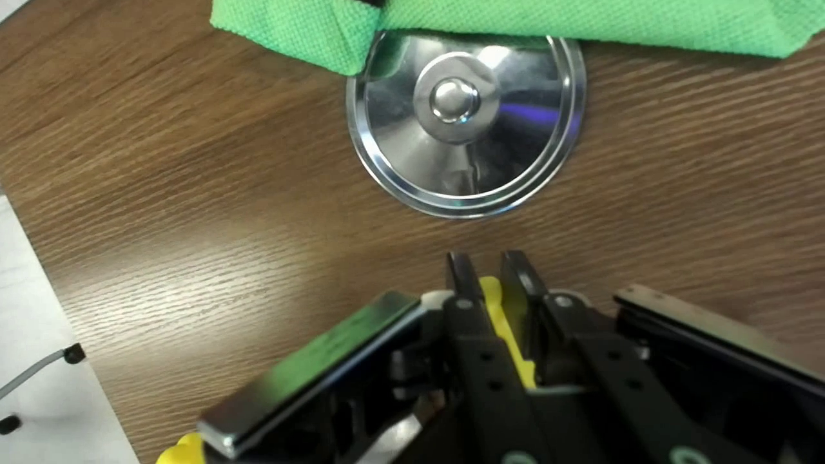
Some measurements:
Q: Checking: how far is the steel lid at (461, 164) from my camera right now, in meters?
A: Roughly 0.197 m from the viewpoint.
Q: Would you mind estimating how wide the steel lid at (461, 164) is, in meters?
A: Roughly 0.096 m.
